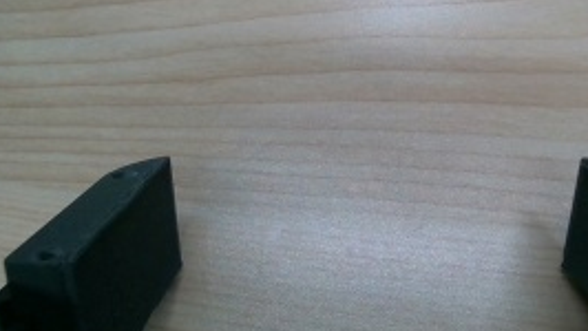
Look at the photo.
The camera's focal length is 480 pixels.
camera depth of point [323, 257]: 102 mm.
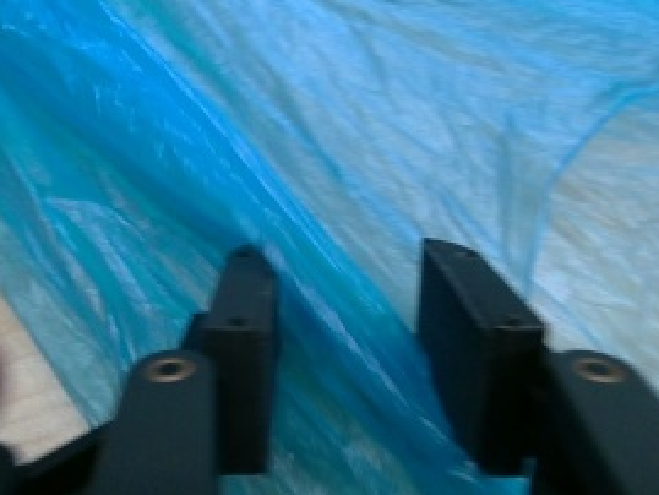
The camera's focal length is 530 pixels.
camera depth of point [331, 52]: 147 mm.
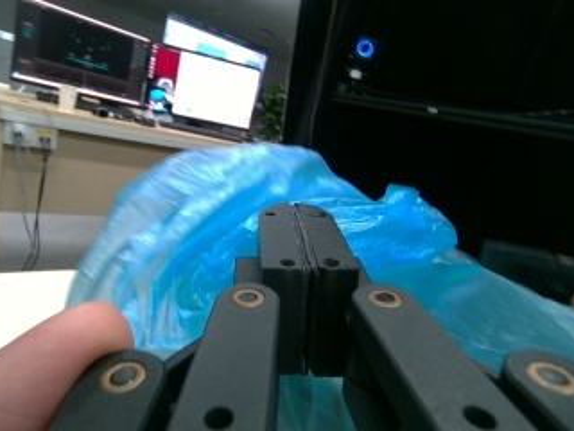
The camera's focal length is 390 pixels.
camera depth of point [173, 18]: 4795 mm.
